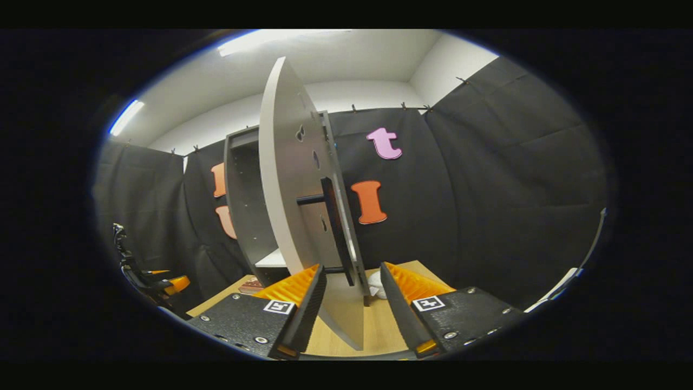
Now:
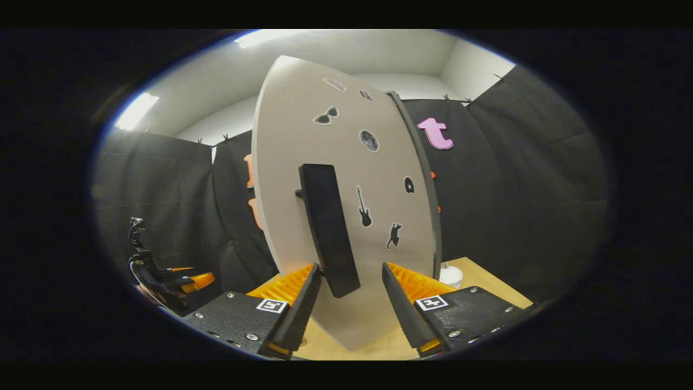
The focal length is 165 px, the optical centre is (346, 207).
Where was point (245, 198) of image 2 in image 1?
[213, 206]
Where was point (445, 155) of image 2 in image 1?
[391, 164]
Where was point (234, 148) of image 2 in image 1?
[202, 159]
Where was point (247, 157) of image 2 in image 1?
[215, 167]
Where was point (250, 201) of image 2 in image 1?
[217, 209]
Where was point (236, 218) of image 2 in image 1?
[205, 224]
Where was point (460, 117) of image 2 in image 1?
[414, 125]
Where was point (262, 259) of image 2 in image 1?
[232, 262]
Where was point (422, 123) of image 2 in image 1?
[372, 133]
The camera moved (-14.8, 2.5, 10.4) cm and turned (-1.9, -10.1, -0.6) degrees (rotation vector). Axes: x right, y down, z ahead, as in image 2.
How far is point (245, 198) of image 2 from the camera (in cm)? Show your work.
Match in image 1: (213, 206)
Lens distortion: too large to triangulate
Depth: about 92.1 cm
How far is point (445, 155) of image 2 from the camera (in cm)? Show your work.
Match in image 1: (391, 164)
Lens distortion: too large to triangulate
Depth: about 83.9 cm
